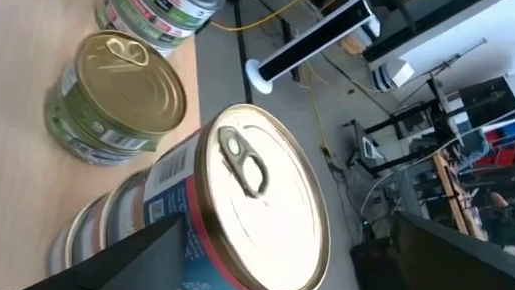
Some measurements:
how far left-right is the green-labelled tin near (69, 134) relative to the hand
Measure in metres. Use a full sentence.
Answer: To line the gripper up with the green-labelled tin near (69, 134), it needs to move 0.151 m to the left.
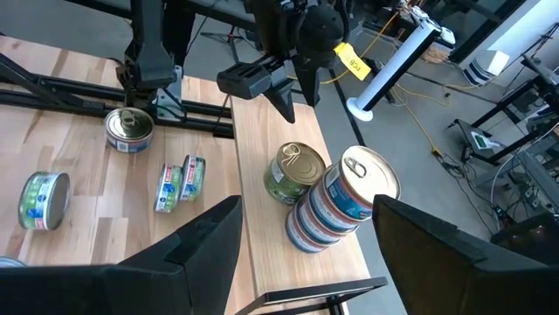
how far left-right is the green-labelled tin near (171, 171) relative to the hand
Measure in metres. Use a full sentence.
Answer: To line the gripper up with the green-labelled tin near (171, 171), it needs to move 0.205 m to the left.
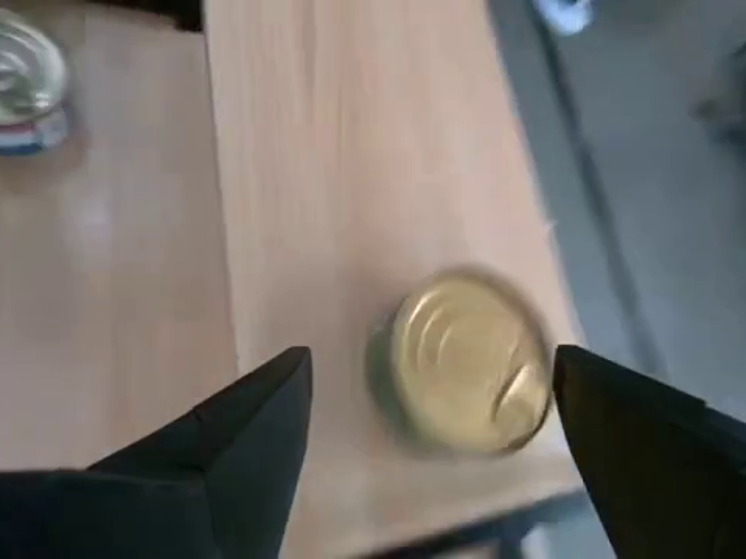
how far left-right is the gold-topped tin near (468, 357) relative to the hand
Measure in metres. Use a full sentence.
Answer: To line the gripper up with the gold-topped tin near (468, 357), it needs to move 0.023 m to the right.
